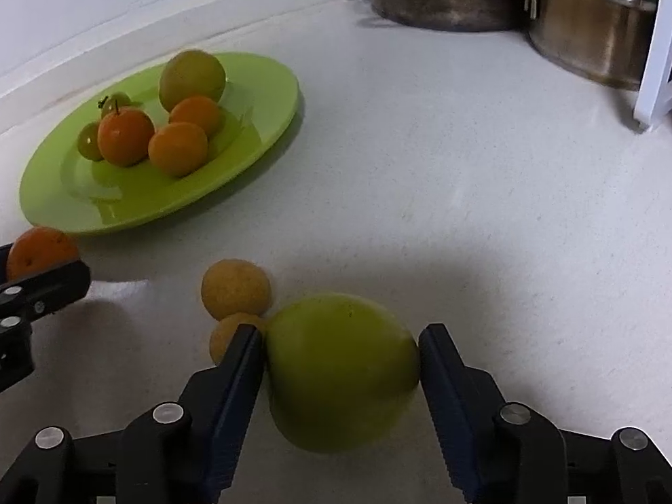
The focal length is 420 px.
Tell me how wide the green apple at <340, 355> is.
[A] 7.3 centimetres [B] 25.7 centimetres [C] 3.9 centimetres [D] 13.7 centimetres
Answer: C
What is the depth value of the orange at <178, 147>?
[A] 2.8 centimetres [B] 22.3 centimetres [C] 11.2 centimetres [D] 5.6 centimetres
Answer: B
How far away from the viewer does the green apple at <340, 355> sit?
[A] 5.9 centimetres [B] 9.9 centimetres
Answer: B
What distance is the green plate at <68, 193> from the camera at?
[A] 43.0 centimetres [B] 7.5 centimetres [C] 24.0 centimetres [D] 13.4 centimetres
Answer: C
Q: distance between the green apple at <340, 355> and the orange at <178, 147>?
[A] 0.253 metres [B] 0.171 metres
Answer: B
